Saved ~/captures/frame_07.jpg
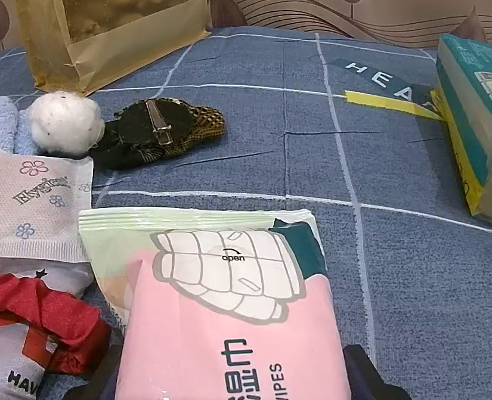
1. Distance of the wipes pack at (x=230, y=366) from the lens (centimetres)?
~8.0 cm.
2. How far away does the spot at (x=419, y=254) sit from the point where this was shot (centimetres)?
~15.1 cm.
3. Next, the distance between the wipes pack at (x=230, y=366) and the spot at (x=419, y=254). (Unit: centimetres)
~11.0 cm.
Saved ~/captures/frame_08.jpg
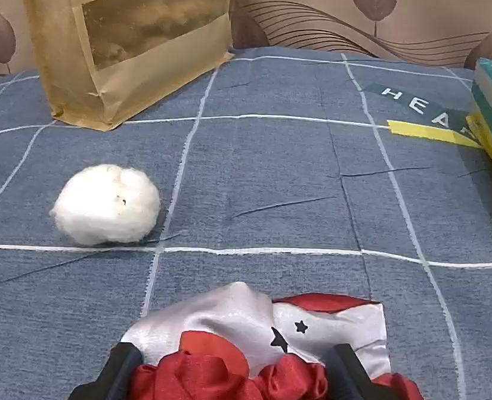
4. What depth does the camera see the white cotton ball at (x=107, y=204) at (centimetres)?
~14.6 cm.
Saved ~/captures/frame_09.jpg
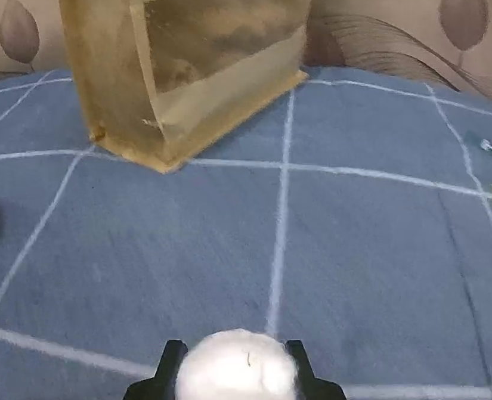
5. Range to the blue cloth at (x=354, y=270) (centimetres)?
~15.0 cm.
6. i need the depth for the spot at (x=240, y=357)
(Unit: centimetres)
~9.2 cm.
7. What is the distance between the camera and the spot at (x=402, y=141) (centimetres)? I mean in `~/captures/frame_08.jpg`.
~23.4 cm.
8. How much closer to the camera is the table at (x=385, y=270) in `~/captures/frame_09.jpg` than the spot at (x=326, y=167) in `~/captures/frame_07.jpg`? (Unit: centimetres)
4.4 cm.
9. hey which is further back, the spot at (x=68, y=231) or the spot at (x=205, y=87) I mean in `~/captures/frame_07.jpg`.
The spot at (x=205, y=87).
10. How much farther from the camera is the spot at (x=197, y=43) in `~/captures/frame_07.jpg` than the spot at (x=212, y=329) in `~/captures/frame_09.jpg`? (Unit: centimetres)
20.9 cm.
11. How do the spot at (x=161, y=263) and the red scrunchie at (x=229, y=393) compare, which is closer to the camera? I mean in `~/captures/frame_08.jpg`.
The red scrunchie at (x=229, y=393).
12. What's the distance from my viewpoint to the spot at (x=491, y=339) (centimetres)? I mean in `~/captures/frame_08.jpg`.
~12.2 cm.
